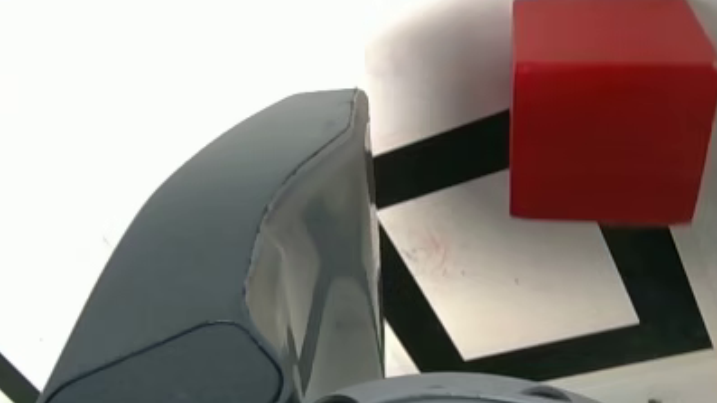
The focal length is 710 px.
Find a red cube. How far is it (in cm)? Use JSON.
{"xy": [614, 74], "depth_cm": 14.0}
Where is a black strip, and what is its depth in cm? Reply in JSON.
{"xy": [466, 152], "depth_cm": 20.2}
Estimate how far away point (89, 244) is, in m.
0.252
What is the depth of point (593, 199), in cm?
15.6
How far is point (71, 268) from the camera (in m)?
0.261
